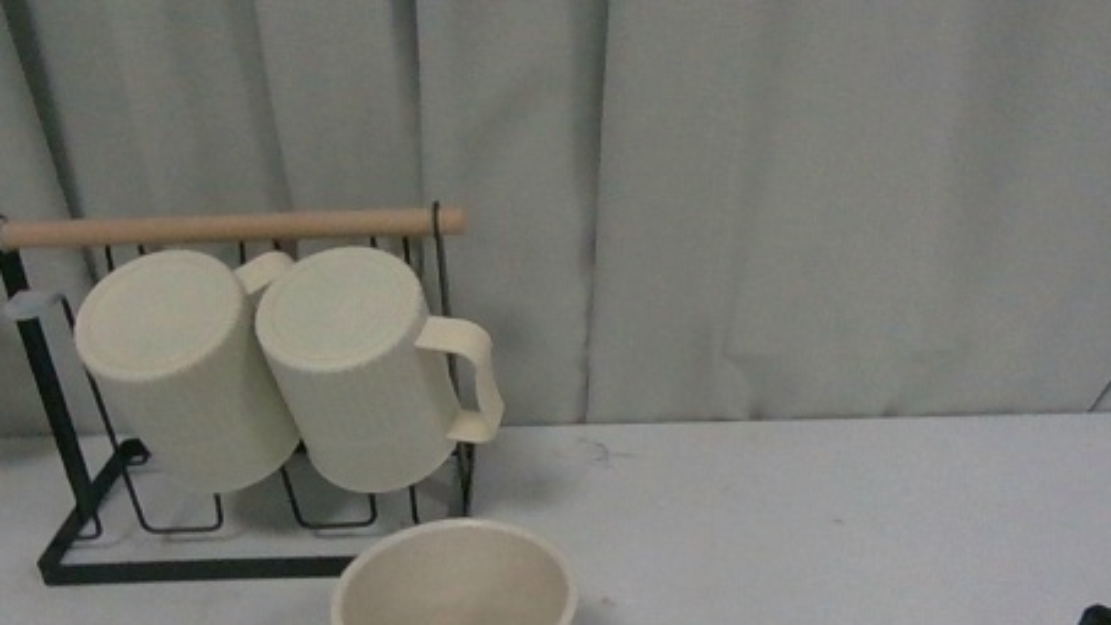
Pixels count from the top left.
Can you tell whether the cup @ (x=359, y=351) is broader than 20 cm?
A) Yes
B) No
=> B
